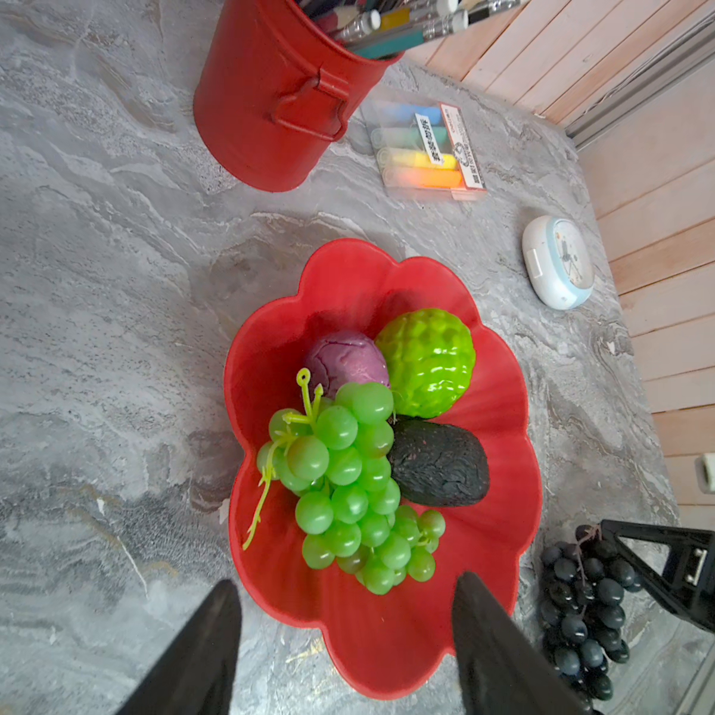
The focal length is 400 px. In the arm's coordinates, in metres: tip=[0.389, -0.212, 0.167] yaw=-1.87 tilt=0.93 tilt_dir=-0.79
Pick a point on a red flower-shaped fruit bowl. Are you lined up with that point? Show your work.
Red flower-shaped fruit bowl: pixel (386, 636)
Where the gripper would land if lowered straight down: (191, 550)
Error right in the image ≈ 0.108 m
Error up in the image ≈ -0.047 m
Image right, in the arm's axes = (cos(yaw), sin(yaw)) = (cos(-1.87), sin(-1.87)) = (-0.295, -0.956)
Image up, in the arm's axes = (-sin(yaw), cos(yaw)) = (0.956, -0.295)
Move = error right * image right + error up * image up = 0.108 * (-0.295, -0.956) + (-0.047) * (0.956, -0.295) = (-0.077, -0.089) m
New position = tip + move = (0.389, -0.212) + (-0.077, -0.089) = (0.312, -0.301) m
Distance to move = sqrt((-0.077)^2 + (-0.089)^2) = 0.118 m
Lined up (within 0.02 m)? 0.118 >= 0.02, so no
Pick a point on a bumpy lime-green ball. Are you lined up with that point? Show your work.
Bumpy lime-green ball: pixel (423, 341)
Where the gripper would land if lowered straight down: (191, 550)
Error right in the image ≈ 0.112 m
Error up in the image ≈ 0.113 m
Image right, in the arm's axes = (cos(yaw), sin(yaw)) = (cos(-1.87), sin(-1.87)) = (-0.295, -0.956)
Image up, in the arm's axes = (-sin(yaw), cos(yaw)) = (0.956, -0.295)
Move = error right * image right + error up * image up = 0.112 * (-0.295, -0.956) + 0.113 * (0.956, -0.295) = (0.075, -0.140) m
New position = tip + move = (0.389, -0.212) + (0.075, -0.140) = (0.464, -0.352) m
Distance to move = sqrt(0.075^2 + (-0.140)^2) = 0.159 m
Lined up (within 0.02 m)? 0.159 >= 0.02, so no
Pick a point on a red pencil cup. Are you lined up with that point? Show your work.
Red pencil cup: pixel (283, 85)
Where the gripper would land if lowered straight down: (191, 550)
Error right in the image ≈ 0.003 m
Error up in the image ≈ 0.221 m
Image right, in the arm's axes = (cos(yaw), sin(yaw)) = (cos(-1.87), sin(-1.87)) = (-0.295, -0.956)
Image up, in the arm's axes = (-sin(yaw), cos(yaw)) = (0.956, -0.295)
Move = error right * image right + error up * image up = 0.003 * (-0.295, -0.956) + 0.221 * (0.956, -0.295) = (0.210, -0.068) m
New position = tip + move = (0.389, -0.212) + (0.210, -0.068) = (0.599, -0.280) m
Distance to move = sqrt(0.210^2 + (-0.068)^2) = 0.221 m
Lined up (within 0.02 m)? 0.221 >= 0.02, so no
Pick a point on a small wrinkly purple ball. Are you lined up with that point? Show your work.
Small wrinkly purple ball: pixel (343, 358)
Where the gripper would land if lowered straight down: (191, 550)
Error right in the image ≈ 0.061 m
Error up in the image ≈ 0.096 m
Image right, in the arm's axes = (cos(yaw), sin(yaw)) = (cos(-1.87), sin(-1.87)) = (-0.295, -0.956)
Image up, in the arm's axes = (-sin(yaw), cos(yaw)) = (0.956, -0.295)
Move = error right * image right + error up * image up = 0.061 * (-0.295, -0.956) + 0.096 * (0.956, -0.295) = (0.074, -0.087) m
New position = tip + move = (0.389, -0.212) + (0.074, -0.087) = (0.463, -0.299) m
Distance to move = sqrt(0.074^2 + (-0.087)^2) = 0.114 m
Lined up (within 0.02 m)? 0.114 >= 0.02, so no
